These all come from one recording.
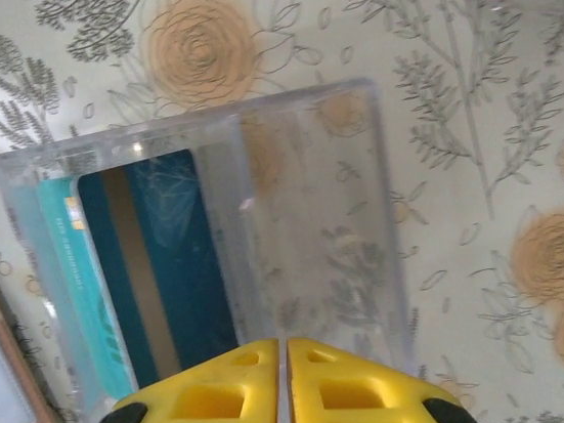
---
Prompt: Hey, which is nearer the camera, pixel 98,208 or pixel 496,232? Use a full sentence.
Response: Pixel 98,208 and pixel 496,232 differ in depth, and the closer of them is pixel 98,208.

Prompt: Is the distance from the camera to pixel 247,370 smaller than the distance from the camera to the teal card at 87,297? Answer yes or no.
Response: yes

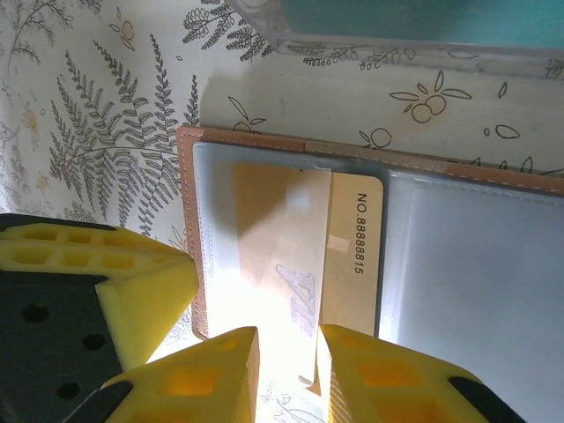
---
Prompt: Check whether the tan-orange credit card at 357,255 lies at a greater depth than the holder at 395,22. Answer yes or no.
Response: yes

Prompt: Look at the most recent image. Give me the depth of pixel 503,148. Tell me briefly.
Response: The distance from the camera to pixel 503,148 is 83 mm.

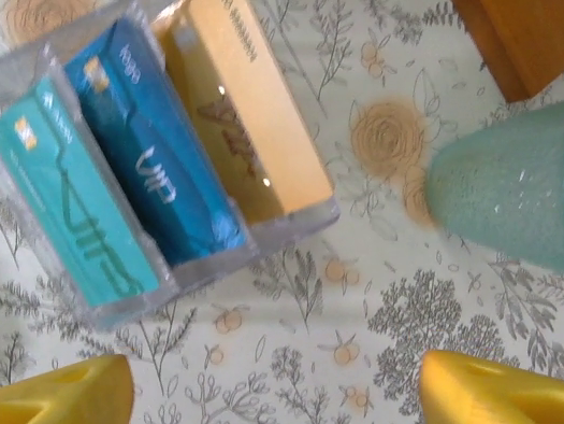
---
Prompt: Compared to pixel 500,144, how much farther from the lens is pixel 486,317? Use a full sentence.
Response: The distance from the camera to pixel 486,317 exceeds that to pixel 500,144 by 77 mm.

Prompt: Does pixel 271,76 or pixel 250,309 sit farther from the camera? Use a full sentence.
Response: Of pixel 271,76 and pixel 250,309, the camera is farther from pixel 250,309.

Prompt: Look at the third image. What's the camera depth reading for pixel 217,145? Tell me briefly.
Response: From the lens, pixel 217,145 is about 163 mm away.

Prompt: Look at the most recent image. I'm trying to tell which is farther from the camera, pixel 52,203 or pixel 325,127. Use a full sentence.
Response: As for pixel 52,203 and pixel 325,127, the farther away is pixel 325,127.

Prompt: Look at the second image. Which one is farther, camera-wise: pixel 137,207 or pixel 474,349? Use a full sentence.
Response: Seen from the camera, of pixel 137,207 and pixel 474,349 the further one is pixel 137,207.

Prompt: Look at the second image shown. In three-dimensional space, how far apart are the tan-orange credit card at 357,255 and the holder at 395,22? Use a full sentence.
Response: As the crow flies, the tan-orange credit card at 357,255 to the holder at 395,22 is 64 mm.

